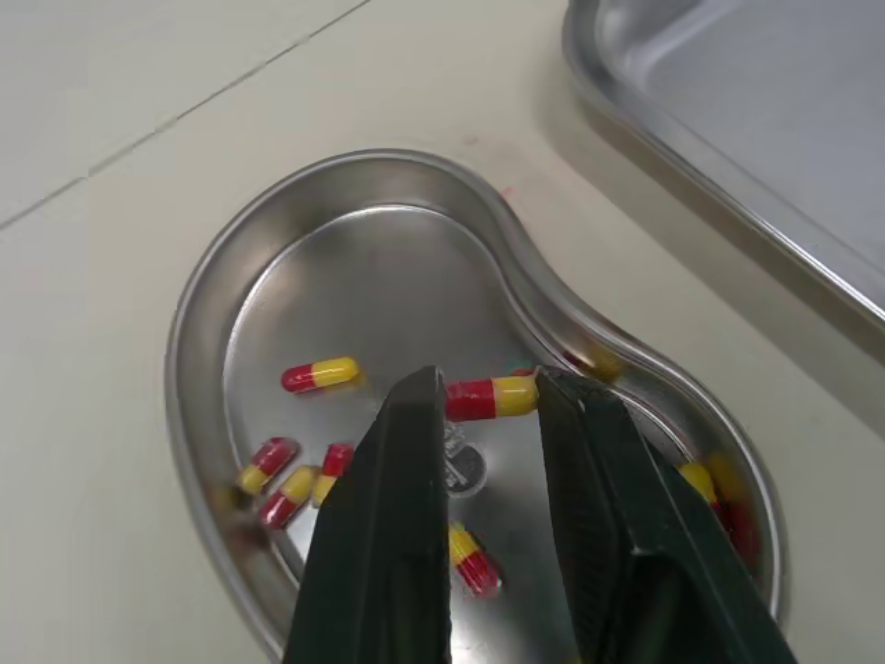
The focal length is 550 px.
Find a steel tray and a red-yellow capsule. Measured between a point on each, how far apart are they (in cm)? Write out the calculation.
Steel tray: pixel (385, 256), depth ≈ 18.5 cm
Red-yellow capsule: pixel (329, 372), depth ≈ 16.7 cm
Offset in the image plane ≈ 4.1 cm
Depth offset = 18.5 − 16.7 = 1.8 cm
Total distance = √(offset in the image plane² + depth offset²) = √(4.1² + 1.8²) = 4.5 cm
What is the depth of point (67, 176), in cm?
24.2
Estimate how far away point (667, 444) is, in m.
0.133
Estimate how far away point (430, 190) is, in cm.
17.9
